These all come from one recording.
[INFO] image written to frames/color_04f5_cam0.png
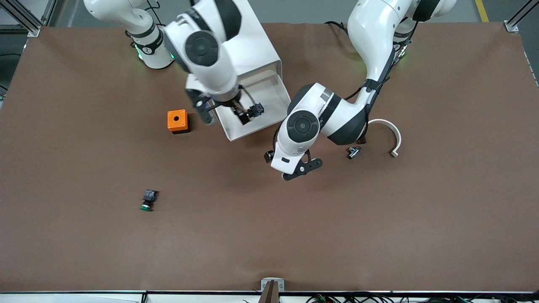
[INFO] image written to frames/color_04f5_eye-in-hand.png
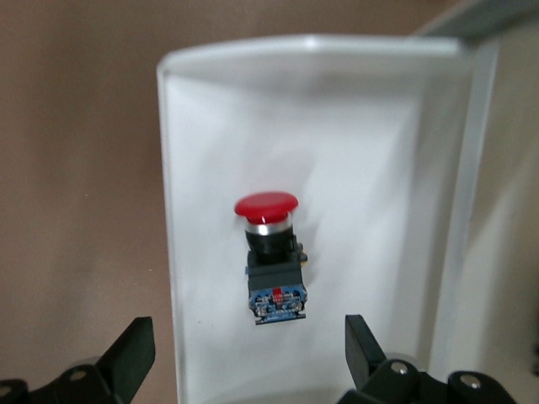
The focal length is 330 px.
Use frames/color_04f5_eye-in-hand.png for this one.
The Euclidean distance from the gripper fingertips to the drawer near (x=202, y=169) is 6 inches.
